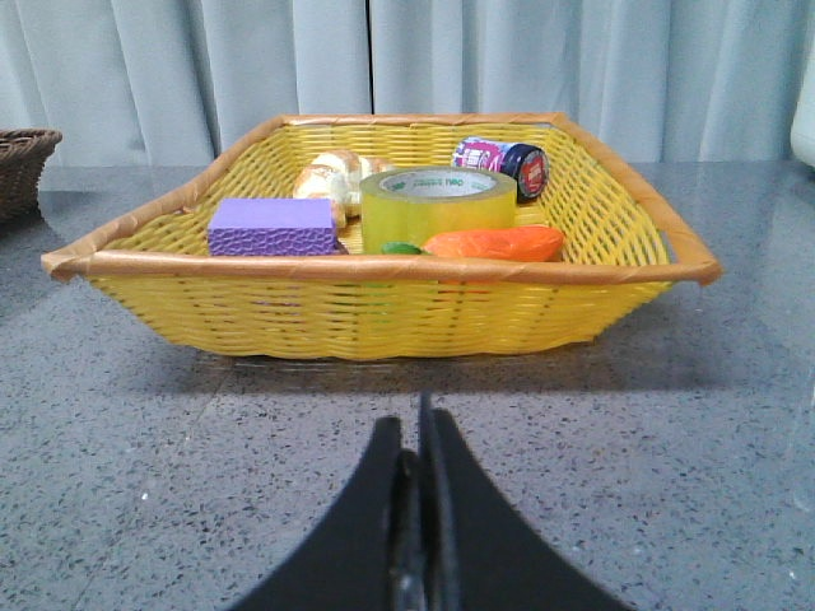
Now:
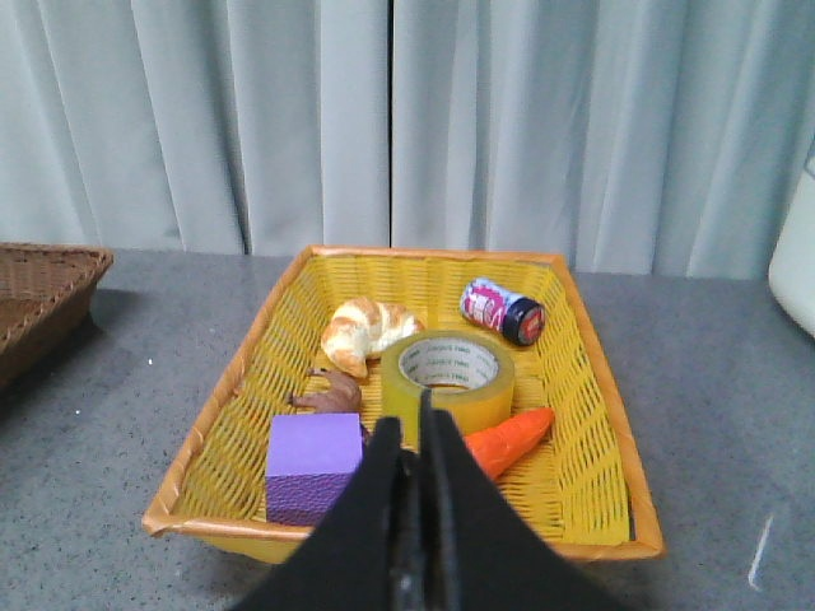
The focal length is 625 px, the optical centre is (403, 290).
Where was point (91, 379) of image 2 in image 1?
[28, 247]
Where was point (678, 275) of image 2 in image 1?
[689, 160]
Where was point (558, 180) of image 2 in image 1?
[554, 55]
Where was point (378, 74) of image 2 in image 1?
out of view
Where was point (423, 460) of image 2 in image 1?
on the gripper
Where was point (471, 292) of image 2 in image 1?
[463, 148]
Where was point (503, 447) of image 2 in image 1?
[506, 244]
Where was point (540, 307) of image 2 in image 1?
[541, 152]
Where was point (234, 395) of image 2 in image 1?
[182, 211]
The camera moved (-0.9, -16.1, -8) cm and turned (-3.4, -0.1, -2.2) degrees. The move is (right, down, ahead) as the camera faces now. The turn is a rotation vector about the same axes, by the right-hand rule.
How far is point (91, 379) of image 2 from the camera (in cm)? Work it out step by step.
In image 1: (28, 247)
Lens distortion: small
Corrected for the turn = (28, 247) rotated by (3.4, 0.1, 2.2) degrees = (30, 195)
Disparity in y = 195 − 379 = -184 px
Pixels from centre = 195 − 290 = -95 px
Depth = (focal length × move down − pixels from centre × move ahead) ÷ disparity = (625 × (-16.1) − (-95) × (-8)) ÷ (-184) = (-10062.5 − 760) ÷ (-184) = -10822.5 ÷ (-184) = 58.8 cm
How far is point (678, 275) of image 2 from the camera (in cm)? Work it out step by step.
In image 1: (689, 160)
Lens distortion: small
Corrected for the turn = (689, 160) rotated by (3.4, 0.1, 2.2) degrees = (700, 132)
Disparity in y = 132 − 275 = -143 px
Pixels from centre = 132 − 290 = -158 px
Depth = (focal length × move down − pixels from centre × move ahead) ÷ disparity = (625 × (-16.1) − (-158) × (-8)) ÷ (-143) = (-10062.5 − 1264) ÷ (-143) = -11326.5 ÷ (-143) = 79.2 cm
